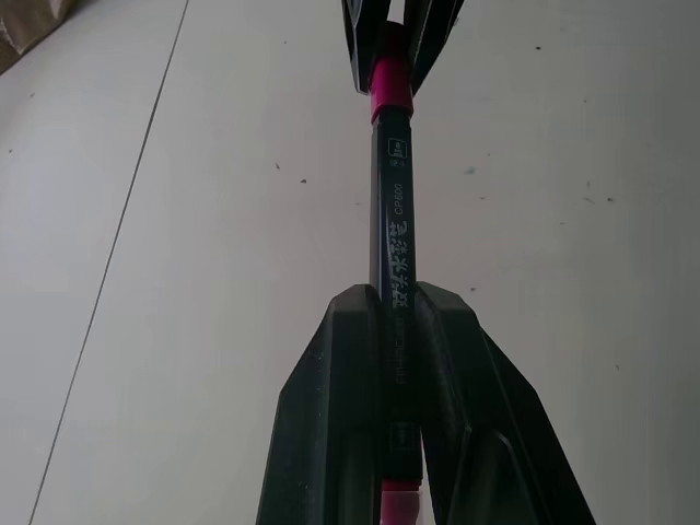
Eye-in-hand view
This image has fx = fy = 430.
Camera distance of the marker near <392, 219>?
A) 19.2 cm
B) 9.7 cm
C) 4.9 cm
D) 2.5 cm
B
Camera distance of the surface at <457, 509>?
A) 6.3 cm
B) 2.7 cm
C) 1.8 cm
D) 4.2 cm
A
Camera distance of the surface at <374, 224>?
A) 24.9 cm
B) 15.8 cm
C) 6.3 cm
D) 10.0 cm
D
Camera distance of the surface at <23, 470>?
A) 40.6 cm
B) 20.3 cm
B
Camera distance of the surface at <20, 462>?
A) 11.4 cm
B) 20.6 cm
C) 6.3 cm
B
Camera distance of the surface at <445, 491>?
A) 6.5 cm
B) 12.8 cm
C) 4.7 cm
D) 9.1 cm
A
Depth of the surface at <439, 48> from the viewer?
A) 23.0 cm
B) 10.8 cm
B
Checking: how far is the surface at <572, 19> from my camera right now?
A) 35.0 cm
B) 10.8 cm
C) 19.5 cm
C
